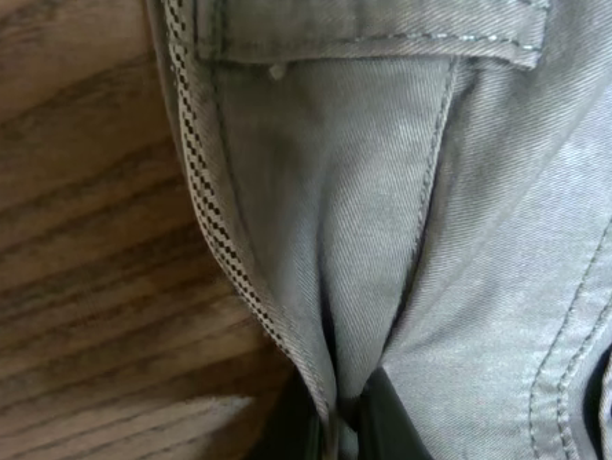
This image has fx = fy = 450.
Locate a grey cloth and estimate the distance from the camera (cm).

354,320, 9 cm

